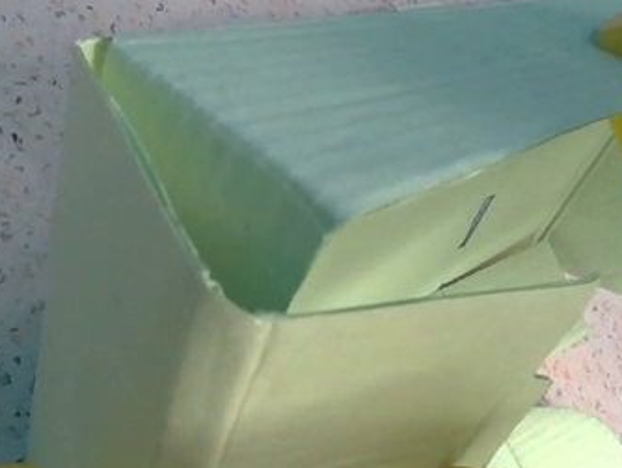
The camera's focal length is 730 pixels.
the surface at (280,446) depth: 2.8 inches
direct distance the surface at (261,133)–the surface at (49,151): 4.6 inches
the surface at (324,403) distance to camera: 2.8 inches
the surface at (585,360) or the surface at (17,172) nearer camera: The surface at (17,172)
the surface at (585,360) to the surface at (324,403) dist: 9.3 inches
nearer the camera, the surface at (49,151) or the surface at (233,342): The surface at (233,342)
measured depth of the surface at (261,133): 2.8 inches
